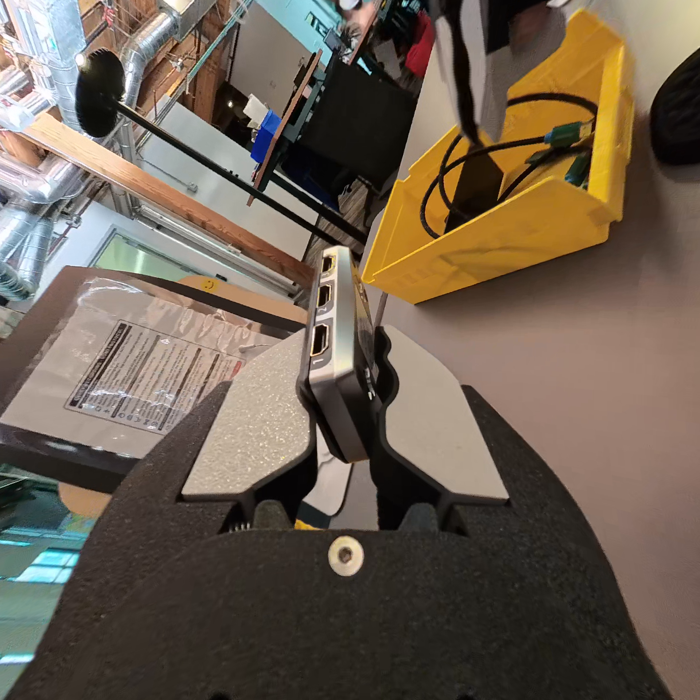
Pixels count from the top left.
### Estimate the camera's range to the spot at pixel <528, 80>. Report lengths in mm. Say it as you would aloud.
three hundred thirty-three millimetres

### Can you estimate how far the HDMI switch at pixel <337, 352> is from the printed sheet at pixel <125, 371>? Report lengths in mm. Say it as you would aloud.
four hundred twenty-one millimetres

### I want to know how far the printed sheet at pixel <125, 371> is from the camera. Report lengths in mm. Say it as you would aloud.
three hundred eighty-eight millimetres

